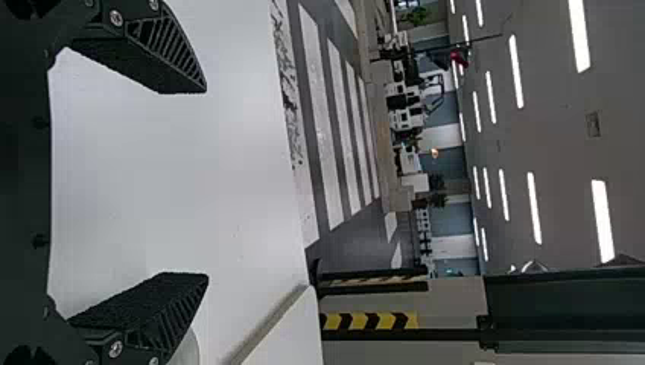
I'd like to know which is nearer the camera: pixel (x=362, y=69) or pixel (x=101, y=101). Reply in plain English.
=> When pixel (x=362, y=69) and pixel (x=101, y=101) are compared by distance to the camera, the closer is pixel (x=101, y=101).
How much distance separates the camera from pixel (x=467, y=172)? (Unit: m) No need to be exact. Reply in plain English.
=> The estimated depth of pixel (x=467, y=172) from the camera is 10.6 metres.
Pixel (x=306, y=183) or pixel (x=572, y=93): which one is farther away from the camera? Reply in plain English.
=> Given pixel (x=306, y=183) and pixel (x=572, y=93), the farther one from the lens is pixel (x=572, y=93).
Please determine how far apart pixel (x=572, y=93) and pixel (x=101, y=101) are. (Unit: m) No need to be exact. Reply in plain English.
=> The segment joining pixel (x=572, y=93) and pixel (x=101, y=101) has a length of 4.7 metres.
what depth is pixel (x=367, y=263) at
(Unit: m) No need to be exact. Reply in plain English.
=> Looking through the camera, pixel (x=367, y=263) is about 4.6 metres away.
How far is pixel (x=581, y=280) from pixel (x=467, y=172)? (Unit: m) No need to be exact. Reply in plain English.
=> Pixel (x=467, y=172) lies at a distance from pixel (x=581, y=280) of about 9.9 metres.
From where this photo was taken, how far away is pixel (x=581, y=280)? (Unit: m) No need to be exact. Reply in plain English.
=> From the lens, pixel (x=581, y=280) is about 1.3 metres away.
